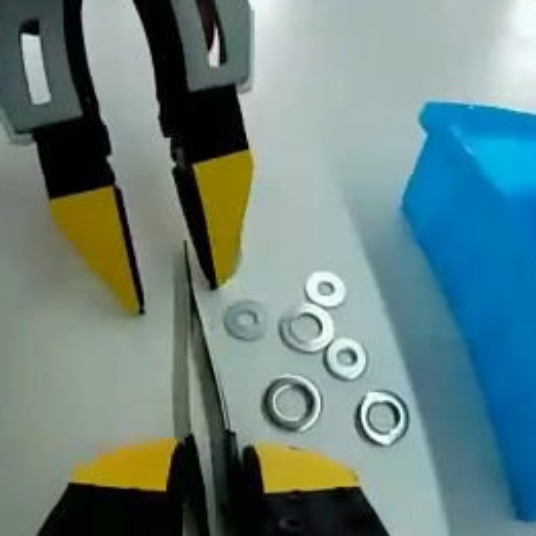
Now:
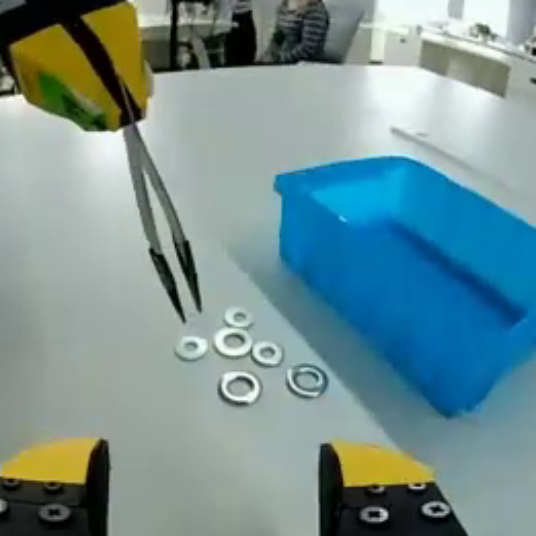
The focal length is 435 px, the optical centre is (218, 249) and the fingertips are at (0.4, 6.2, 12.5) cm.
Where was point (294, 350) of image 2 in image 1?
[381, 363]
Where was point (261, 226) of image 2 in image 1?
[391, 165]
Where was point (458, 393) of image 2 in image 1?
out of view
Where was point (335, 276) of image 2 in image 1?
[462, 261]
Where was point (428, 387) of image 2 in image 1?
[522, 476]
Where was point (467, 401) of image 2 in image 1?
out of view
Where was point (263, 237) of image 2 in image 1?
[389, 179]
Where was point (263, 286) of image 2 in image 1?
[370, 249]
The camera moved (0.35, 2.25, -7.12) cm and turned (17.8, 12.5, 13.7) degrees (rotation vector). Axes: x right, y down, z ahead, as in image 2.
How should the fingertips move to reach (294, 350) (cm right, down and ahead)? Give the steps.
Match in image 1: (381, 363)
Lens distortion: large, but it mostly cancels out here
Without the rotation = (381, 363) rotated by (-17.8, -12.5, -13.7) degrees = (333, 475)
Parallax in y = 475 - 350 = 125 px
Pixels from centre = 475 - 249 = 226 px
Depth = (focal length * move down - pixels from centre * move ahead) / parallax = (435 * 2.25 - 226 * (-7.12)) / 125 = (978.75 - (-1609.12)) / 125 = 2587.87 / 125 = 20.7 cm
Right of the camera = (x - centre x) * depth / focal length = (294 - 218) * 20.7 / 435 = 3.6 cm
Down from the camera = (y - centre y) * depth / focal length = (350 - 249) * 20.7 / 435 = 4.8 cm
Offset = (right, down, depth) - fingertips = (3.6, 4.8, 20.7) - (0.4, 6.2, 12.5) = (3.2, -1.4, 8.2) cm
Between the fingers? no
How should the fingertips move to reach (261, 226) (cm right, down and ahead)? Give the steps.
Match in image 1: (391, 165)
Lens distortion: too large to triangulate
Depth ≈ 30.8 cm
Right of the camera = (x - centre x) * depth / focal length = (261 - 218) * 30.8 / 435 = 3.0 cm
Down from the camera = (y - centre y) * depth / focal length = (226 - 249) * 30.8 / 435 = -1.6 cm
Offset = (right, down, depth) - fingertips = (3.0, -1.6, 30.8) - (0.4, 6.2, 12.5) = (2.6, -7.8, 18.3) cm
Between the fingers? no
